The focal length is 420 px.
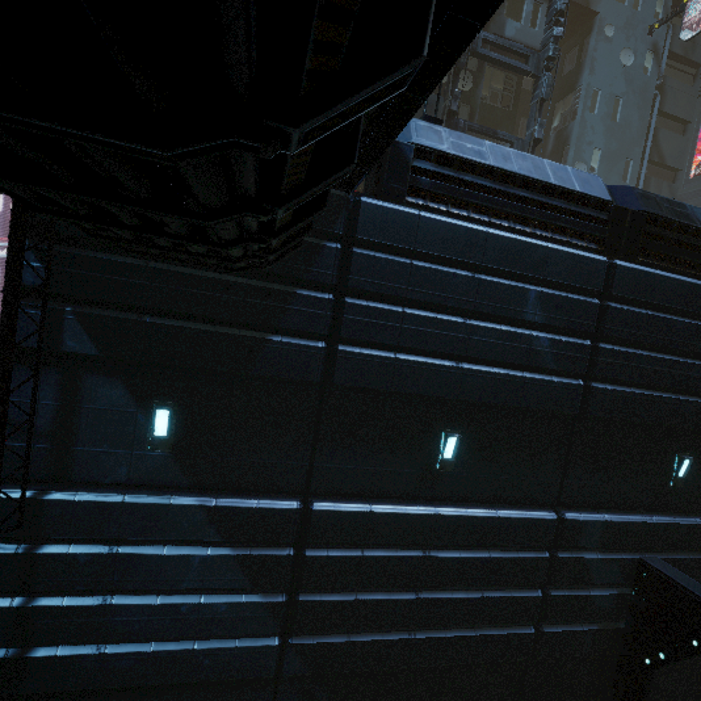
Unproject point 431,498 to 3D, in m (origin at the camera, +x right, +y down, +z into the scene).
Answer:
(1.77, 3.22, 8.99)

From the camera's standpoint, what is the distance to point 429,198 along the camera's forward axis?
8681 millimetres

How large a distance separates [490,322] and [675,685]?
1188 centimetres

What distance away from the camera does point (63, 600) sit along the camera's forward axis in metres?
7.55

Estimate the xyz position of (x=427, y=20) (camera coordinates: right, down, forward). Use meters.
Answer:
(0.32, -1.36, 1.74)

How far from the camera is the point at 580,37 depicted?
23426mm

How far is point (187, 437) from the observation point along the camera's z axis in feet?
25.8

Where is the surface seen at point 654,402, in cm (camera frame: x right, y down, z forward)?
(737, 126, 975)

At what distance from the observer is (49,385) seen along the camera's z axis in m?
7.35

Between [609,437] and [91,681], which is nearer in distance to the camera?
[91,681]

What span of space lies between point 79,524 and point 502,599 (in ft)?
28.8

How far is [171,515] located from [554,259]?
915cm

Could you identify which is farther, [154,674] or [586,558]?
[586,558]

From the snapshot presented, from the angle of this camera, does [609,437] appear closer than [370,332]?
No

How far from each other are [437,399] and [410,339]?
1441 millimetres

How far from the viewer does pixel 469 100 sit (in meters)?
21.1

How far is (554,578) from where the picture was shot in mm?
9623

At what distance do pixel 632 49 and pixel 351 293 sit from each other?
86.7 ft

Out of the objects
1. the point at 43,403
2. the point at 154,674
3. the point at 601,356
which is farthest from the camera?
the point at 601,356

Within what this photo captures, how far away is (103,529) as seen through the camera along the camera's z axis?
24.7 ft

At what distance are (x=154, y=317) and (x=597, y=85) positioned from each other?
1047 inches

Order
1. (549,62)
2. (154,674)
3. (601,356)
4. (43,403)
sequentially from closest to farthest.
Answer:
(43,403)
(154,674)
(601,356)
(549,62)

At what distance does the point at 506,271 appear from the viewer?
8649 millimetres
